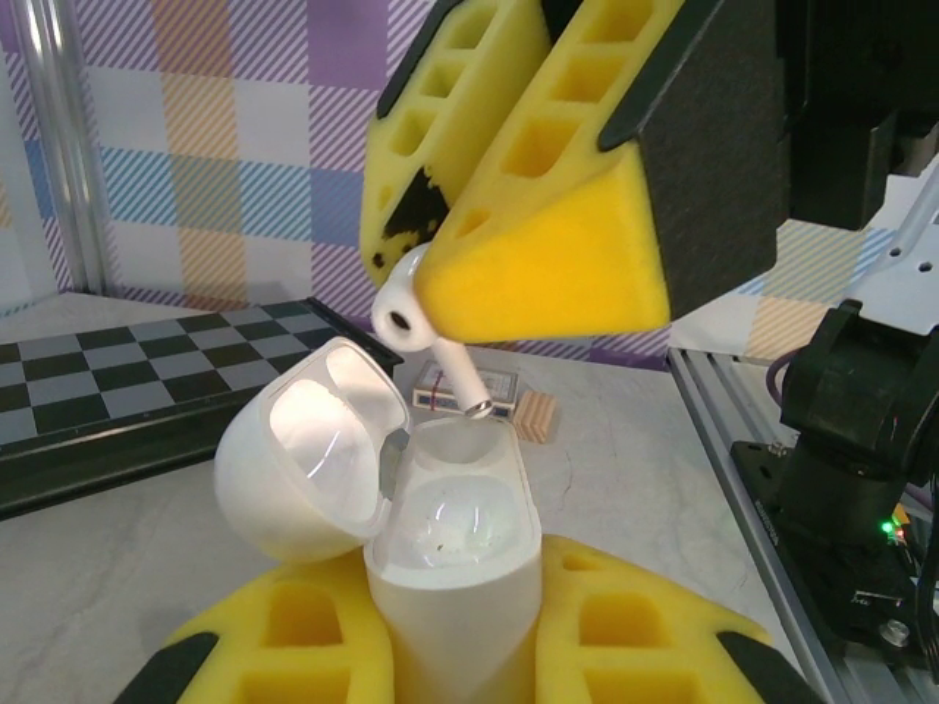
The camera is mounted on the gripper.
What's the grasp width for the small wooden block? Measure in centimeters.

Around 3.0 centimetres

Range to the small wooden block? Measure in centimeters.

Around 47.7 centimetres

